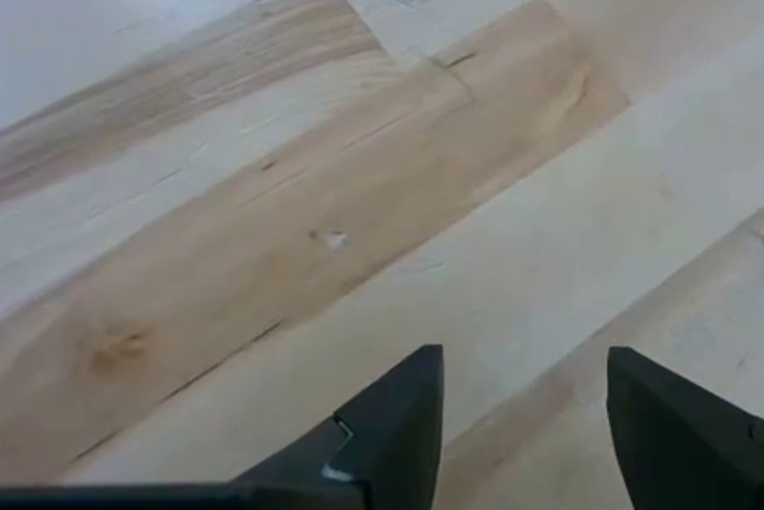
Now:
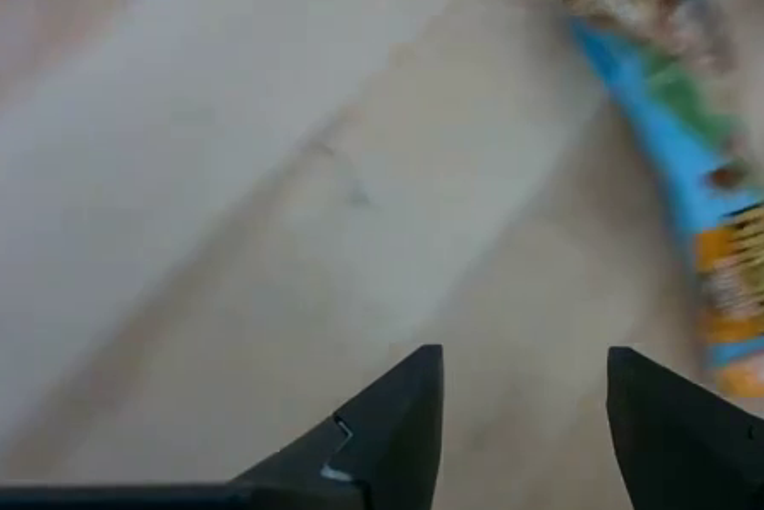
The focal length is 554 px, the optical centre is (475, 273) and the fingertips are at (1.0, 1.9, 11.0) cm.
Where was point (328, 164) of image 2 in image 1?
[757, 247]
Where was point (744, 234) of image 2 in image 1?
out of view
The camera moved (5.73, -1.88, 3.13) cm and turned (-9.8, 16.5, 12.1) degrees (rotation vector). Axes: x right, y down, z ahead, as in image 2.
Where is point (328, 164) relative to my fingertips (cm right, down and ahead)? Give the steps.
Same point in image 1: (757, 247)
Lens distortion: small
Without the rotation = (757, 247) rotated by (9.8, -16.5, -12.1) degrees = (563, 118)
Disparity in x = 563 − 328 = 235 px
Pixels from centre = 563 − 475 = 88 px
Depth = (focal length × move right − pixels from centre × move ahead) / disparity = (554 × 5.73 − 88 × 3.13) / 235 = (3174.42 − 275.44) / 235 = 2898.98 / 235 = 12.3 cm
Right of the camera = (x − centre x) × depth / focal length = (328 − 475) × 12.3 / 554 = -3.3 cm
Down from the camera = (y − centre y) × depth / focal length = (164 − 273) × 12.3 / 554 = -2.4 cm
Offset = (right, down, depth) − fingertips = (-3.3, -2.4, 12.3) − (1.0, 1.9, 11.0) = (-4.3, -4.3, 1.3) cm
Is that point where the fingertips would close? no
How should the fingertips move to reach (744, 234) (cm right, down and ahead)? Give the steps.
Same point in image 1: out of view, so can't triangulate
Depth by eye ≈ 13.3 cm
Right of the camera = (x − centre x) × depth / focal length = (744 − 475) × 13.3 / 554 = 6.5 cm
Down from the camera = (y − centre y) × depth / focal length = (234 − 273) × 13.3 / 554 = -0.9 cm
Offset = (right, down, depth) − fingertips = (6.5, -0.9, 13.3) − (1.0, 1.9, 11.0) = (5.5, -2.8, 2.3) cm
Is that point where the fingertips would close? no
